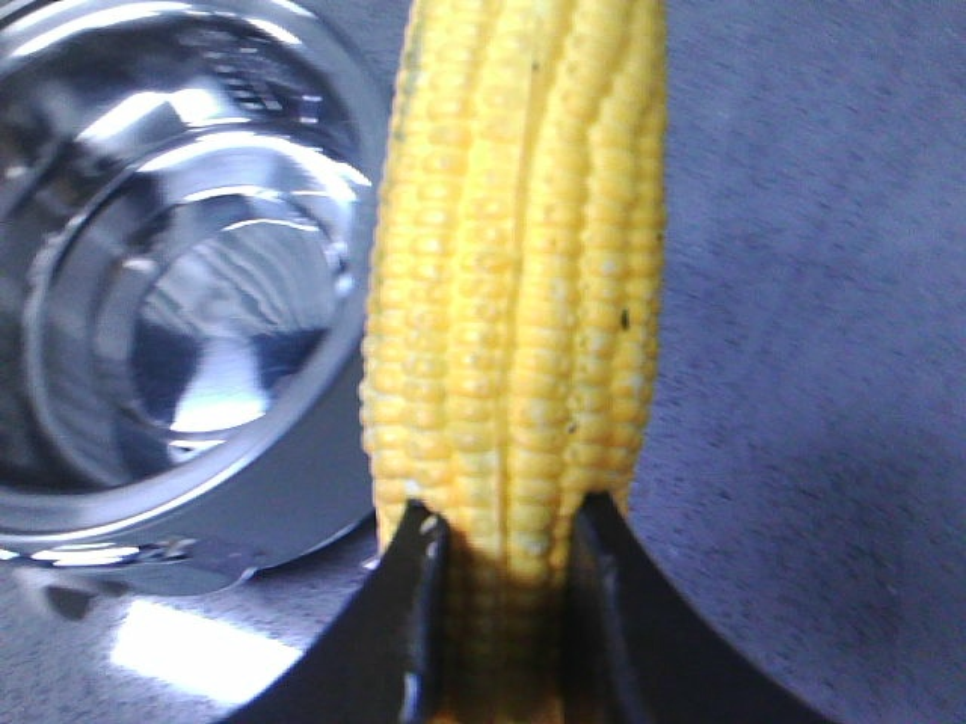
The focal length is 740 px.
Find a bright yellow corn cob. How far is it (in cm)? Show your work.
Position in the image: (510, 346)
Opposite edges: (363, 349), (654, 366)
Span in the image = √((654 − 363)² + (366 − 349)²) = 291 px
Physical span ≈ 4.6 cm
Depth = focal length × physical span ÷ span in the image = 740 × 4.6 ÷ 291 = 11.7 cm
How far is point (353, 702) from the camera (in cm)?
7.0
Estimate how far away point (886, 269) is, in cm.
36.0
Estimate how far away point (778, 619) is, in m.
0.316
